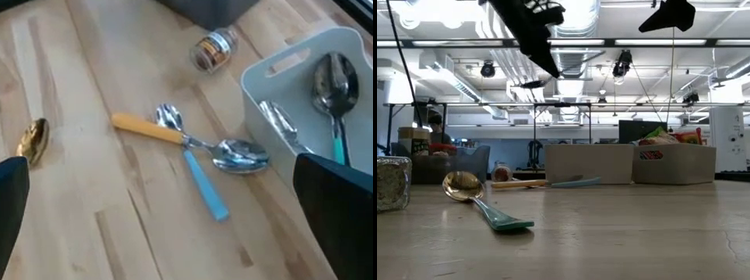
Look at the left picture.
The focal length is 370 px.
How far are the pincers' tips from the small jar at (212, 49)? Report lengths in inches. Answer in a sentence.
Answer:
The distance separating the small jar at (212, 49) from the fingertips is 14.5 inches.
Does the spoon at (333, 82) lie left or right of the jaws? Answer in a sentence.
Answer:
Relative to my fingers, the spoon at (333, 82) is on my right.
How far is it, along the gripper's heading, from the fingertips to the spoon at (333, 82)? Report lengths in inches. Answer in a sentence.
Answer:
The remaining forward travel before the fingers are even with the spoon at (333, 82) is 11.0 inches.
